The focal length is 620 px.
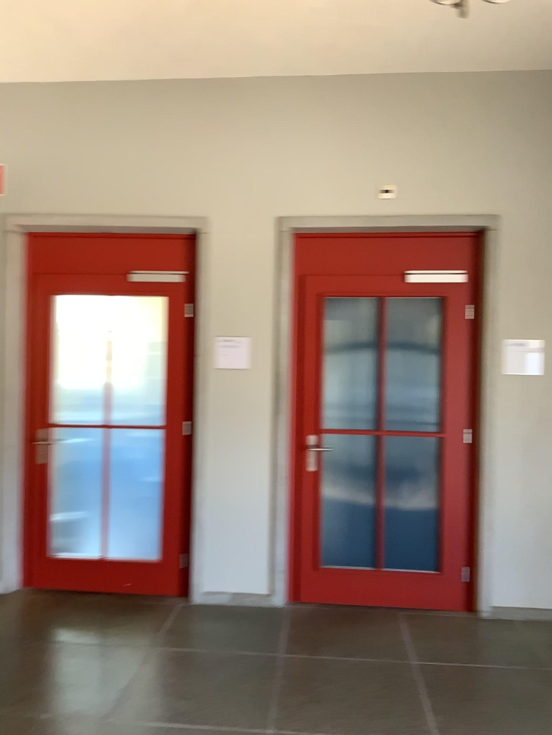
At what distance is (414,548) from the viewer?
3889mm

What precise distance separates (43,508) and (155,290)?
1645mm

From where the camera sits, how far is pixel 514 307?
12.3 feet

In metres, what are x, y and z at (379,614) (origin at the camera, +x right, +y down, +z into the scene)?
(0.64, 1.56, 3.75)

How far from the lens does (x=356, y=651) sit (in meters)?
3.26

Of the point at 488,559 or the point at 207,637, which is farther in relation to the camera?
the point at 488,559

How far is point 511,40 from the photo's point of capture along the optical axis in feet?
11.2

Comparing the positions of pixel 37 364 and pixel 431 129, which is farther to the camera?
pixel 37 364

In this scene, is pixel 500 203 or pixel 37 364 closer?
pixel 500 203

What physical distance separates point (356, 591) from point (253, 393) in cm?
142

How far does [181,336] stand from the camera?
13.3ft

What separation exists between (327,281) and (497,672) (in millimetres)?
2383

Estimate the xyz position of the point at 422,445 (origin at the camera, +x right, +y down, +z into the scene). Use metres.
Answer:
(0.93, 0.54, 3.88)

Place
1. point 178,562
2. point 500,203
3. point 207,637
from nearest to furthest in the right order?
point 207,637, point 500,203, point 178,562

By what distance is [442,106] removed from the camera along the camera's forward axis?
3.85m

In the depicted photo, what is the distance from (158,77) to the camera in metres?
4.00

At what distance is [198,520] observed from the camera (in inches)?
158

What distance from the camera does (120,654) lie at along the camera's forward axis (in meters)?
3.17

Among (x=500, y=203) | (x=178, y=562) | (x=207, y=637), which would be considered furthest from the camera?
(x=178, y=562)

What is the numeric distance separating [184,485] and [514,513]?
2081 mm

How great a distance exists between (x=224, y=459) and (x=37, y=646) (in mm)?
1465

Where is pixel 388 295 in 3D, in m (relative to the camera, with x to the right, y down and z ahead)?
(0.72, -0.41, 3.92)

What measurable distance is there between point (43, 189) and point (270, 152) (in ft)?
4.99
